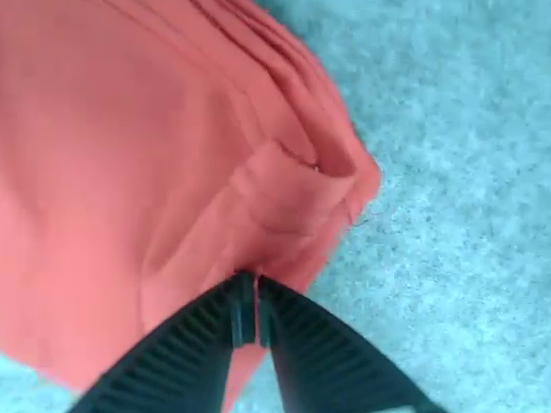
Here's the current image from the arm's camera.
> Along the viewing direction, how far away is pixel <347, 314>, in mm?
approx. 195 mm
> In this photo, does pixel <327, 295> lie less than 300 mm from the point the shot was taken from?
yes
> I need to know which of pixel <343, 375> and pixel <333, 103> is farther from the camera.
pixel <333, 103>
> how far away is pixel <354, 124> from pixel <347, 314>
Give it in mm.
approx. 83 mm
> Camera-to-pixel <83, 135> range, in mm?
approx. 151 mm
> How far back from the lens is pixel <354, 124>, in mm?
approx. 160 mm
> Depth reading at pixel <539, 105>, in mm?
approx. 159 mm
